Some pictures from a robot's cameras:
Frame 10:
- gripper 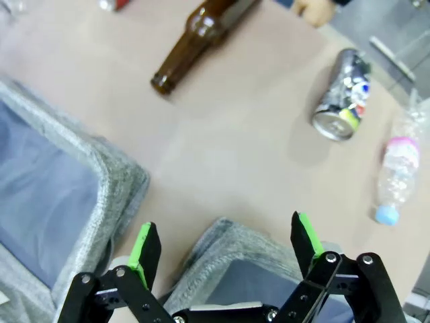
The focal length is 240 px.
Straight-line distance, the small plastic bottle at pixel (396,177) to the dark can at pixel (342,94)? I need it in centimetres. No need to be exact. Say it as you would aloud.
Sixteen centimetres.
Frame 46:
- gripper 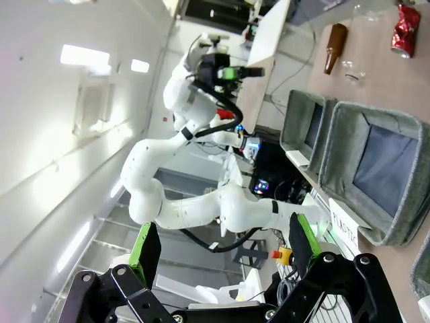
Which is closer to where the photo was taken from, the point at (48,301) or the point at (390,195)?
The point at (390,195).
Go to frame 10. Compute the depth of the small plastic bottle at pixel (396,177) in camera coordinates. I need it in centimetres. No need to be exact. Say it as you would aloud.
Twenty-nine centimetres.
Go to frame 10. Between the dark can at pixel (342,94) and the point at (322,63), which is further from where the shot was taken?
The point at (322,63).
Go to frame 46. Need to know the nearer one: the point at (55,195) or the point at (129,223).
The point at (55,195).
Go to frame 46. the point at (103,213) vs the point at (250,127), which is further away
The point at (103,213).
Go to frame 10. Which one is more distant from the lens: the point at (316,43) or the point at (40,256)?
The point at (316,43).
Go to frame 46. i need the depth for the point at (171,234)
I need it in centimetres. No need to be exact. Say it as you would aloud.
Four hundred thirty-seven centimetres.
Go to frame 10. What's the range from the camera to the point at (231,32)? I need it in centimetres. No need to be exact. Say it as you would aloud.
Twenty-eight centimetres.
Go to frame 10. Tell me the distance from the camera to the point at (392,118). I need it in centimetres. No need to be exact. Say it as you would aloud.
Thirty centimetres.
